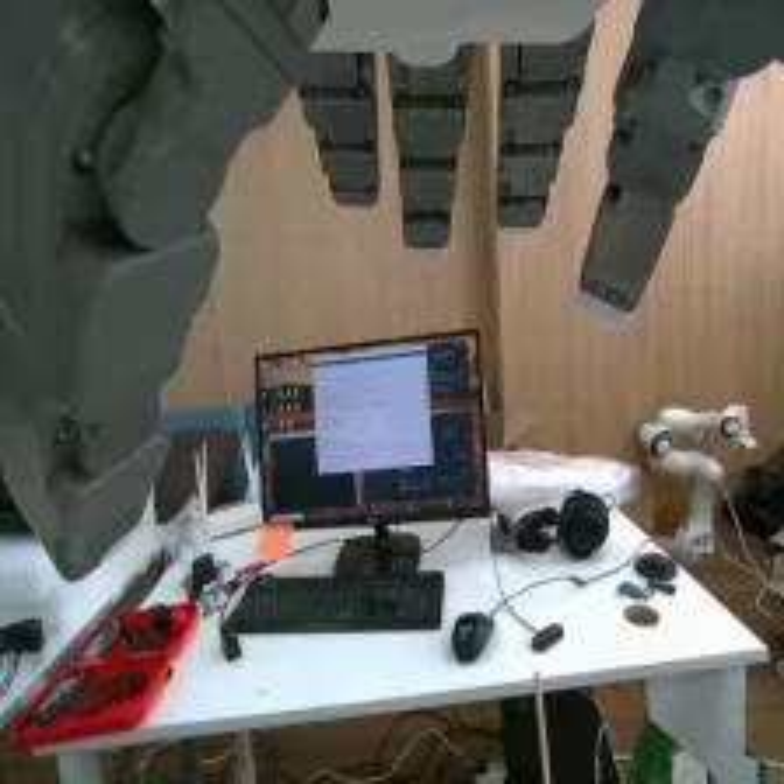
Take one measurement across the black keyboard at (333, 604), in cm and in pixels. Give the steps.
Physical size ≈ 42.0 cm
Endpoints: (239, 608), (441, 600)
Size in pixels = √((441 − 239)² + (608 − 600)²) = 202 px
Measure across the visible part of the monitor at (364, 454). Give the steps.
Physical size ≈ 52.3 cm
Endpoints: (260, 461), (483, 448)
Size in pixels = √((483 − 260)² + (461 − 448)²) = 223 px
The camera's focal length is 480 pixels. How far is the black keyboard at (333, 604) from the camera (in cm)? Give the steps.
Distance = focal length × physical size / size in pixels = 480 × 42.0 / 202 = 99.8 cm
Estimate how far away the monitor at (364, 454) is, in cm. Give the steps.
Distance = focal length × physical size / size in pixels = 480 × 52.3 / 223 = 112.6 cm
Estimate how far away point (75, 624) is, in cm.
101.8
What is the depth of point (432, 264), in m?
2.779
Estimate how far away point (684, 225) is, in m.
2.599
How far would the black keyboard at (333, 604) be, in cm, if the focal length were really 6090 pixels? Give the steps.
Distance = focal length × physical size / size in pixels = 6090 × 42.0 / 202 = 1266.2 cm
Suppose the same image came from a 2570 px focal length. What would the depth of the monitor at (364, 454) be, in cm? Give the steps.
Distance = focal length × physical size / size in pixels = 2570 × 52.3 / 223 = 602.7 cm
